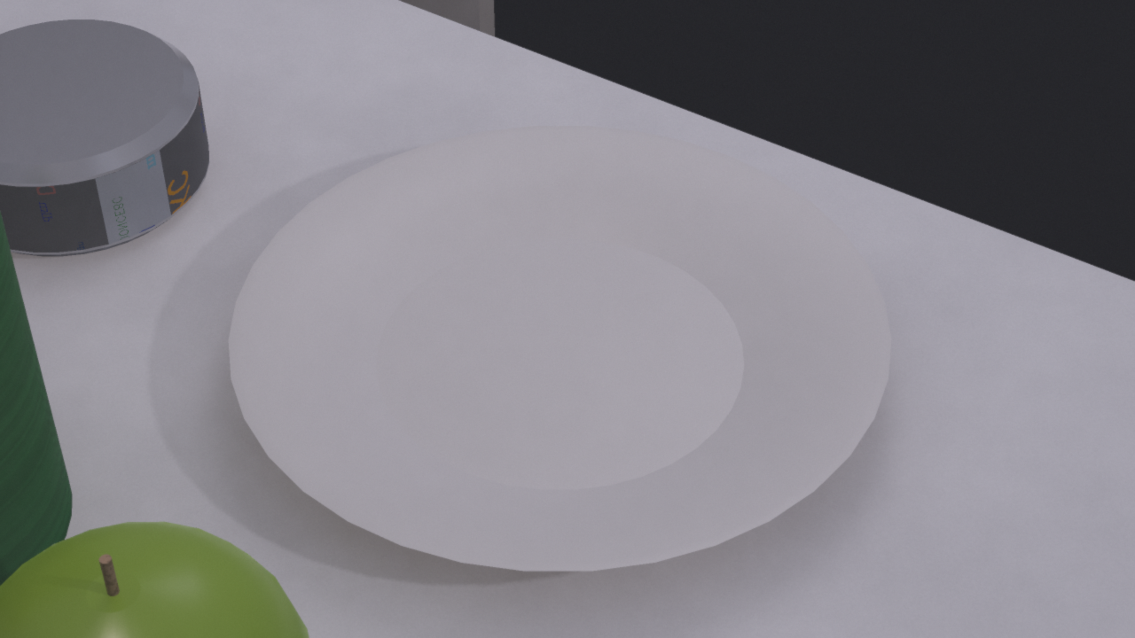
Q1. Determine whether the spot at pixel x=289, y=468 is positioned farther from the camera than the spot at pixel x=928, y=152. True or false?
A1. false

Q2. Work out how far the spot at pixel x=583, y=5 is from the spot at pixel x=58, y=461. Roughly is fine.
A2. roughly 148cm

Q3. Depth of the spot at pixel x=58, y=461 from the viewer? Roughly is fine.
A3. The spot at pixel x=58, y=461 sits about 49cm away.

Q4. How far does the plate seen at x=559, y=348 lie from the point of view of this shot? Roughly is fine.
A4. Close to 55cm.

Q5. Depth check: is the spot at pixel x=583, y=5 in front of the spot at pixel x=1051, y=238 from the camera's point of view? True or false?
A5. false

Q6. distance camera the spot at pixel x=708, y=99
Roughly is fine.
A6. The camera is 180cm from the spot at pixel x=708, y=99.

